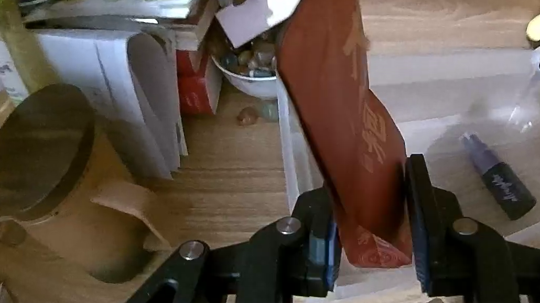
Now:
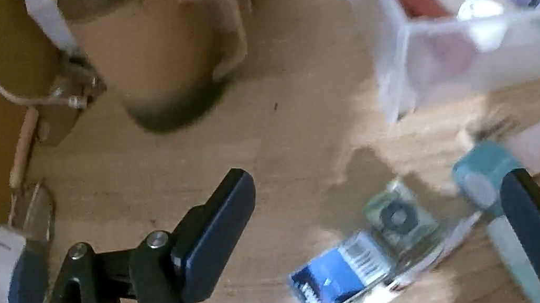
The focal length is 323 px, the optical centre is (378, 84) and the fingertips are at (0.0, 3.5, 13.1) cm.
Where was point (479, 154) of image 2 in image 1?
out of view
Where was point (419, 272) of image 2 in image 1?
out of view
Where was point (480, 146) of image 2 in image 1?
out of view
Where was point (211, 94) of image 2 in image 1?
[144, 259]
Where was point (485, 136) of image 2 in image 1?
out of view
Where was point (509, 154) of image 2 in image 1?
out of view
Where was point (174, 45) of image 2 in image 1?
[98, 236]
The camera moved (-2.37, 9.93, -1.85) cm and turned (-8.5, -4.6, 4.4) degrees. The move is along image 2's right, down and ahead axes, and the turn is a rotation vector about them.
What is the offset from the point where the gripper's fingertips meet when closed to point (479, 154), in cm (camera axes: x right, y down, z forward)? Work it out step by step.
Match in image 1: out of view, so can't triangulate
Depth by eye ≈ 15.4 cm
Right of the camera ≈ 5.1 cm
Down from the camera ≈ 3.5 cm
From the fingertips = (right, down, depth) − fingertips = (5.1, 3.5, 15.4) − (0.0, 3.5, 13.1) = (5.1, 0.0, 2.3) cm
Between the fingers? no
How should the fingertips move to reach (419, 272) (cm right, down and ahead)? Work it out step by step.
Match in image 1: out of view, so can't triangulate
Depth by eye ≈ 13.6 cm
Right of the camera ≈ 2.0 cm
Down from the camera ≈ 9.1 cm
From the fingertips = (right, down, depth) − fingertips = (2.0, 9.1, 13.6) − (0.0, 3.5, 13.1) = (2.0, 5.6, 0.5) cm
Between the fingers? no
